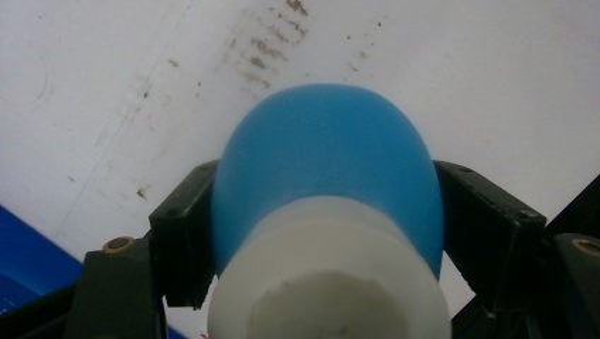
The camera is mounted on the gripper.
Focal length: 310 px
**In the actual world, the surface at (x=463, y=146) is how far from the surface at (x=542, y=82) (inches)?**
About 2.5 in

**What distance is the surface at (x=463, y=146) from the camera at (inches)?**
About 8.5 in

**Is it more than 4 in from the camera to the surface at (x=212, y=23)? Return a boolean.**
True

